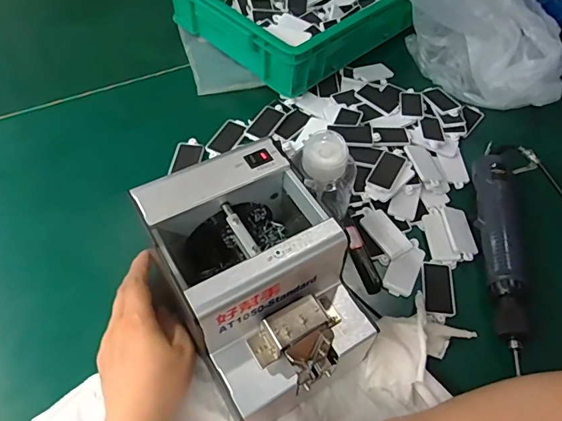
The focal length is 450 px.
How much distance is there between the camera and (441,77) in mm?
648

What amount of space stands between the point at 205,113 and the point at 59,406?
14.50 inches

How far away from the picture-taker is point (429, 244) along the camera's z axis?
495 mm

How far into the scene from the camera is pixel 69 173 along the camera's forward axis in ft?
1.833

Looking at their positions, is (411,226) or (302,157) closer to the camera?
(302,157)

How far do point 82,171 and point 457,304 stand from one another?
0.455 metres

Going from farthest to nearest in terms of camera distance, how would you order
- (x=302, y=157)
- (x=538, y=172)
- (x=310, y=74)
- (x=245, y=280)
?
(x=310, y=74)
(x=538, y=172)
(x=302, y=157)
(x=245, y=280)

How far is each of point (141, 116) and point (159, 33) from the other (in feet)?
0.574

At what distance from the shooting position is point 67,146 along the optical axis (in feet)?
1.894

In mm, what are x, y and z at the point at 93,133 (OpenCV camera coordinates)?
(-235, -97, 587)

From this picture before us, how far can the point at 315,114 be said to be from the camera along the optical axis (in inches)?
23.98

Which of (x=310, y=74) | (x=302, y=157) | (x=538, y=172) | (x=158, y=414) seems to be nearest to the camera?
(x=158, y=414)

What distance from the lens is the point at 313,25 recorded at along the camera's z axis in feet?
2.000

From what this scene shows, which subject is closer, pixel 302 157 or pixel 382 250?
pixel 302 157

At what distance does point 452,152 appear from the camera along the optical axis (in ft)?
1.882

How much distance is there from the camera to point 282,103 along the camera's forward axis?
24.28 inches

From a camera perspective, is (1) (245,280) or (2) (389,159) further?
(2) (389,159)

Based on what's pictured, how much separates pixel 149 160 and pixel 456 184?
1.244ft

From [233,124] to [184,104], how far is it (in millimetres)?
74

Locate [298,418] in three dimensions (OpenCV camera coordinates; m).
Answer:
(0.015, 0.181, 0.392)

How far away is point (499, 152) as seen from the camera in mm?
530

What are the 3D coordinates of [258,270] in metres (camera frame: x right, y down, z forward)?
(-0.016, 0.042, 0.320)

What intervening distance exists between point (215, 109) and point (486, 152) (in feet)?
1.168
